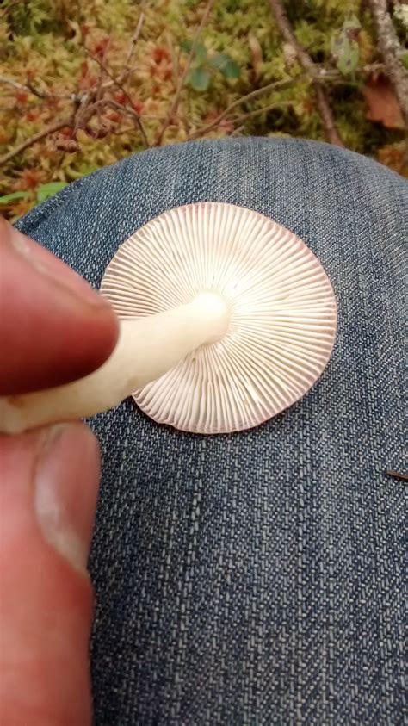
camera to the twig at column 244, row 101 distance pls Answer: 0.435 metres
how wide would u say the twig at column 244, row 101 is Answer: 0.004 metres
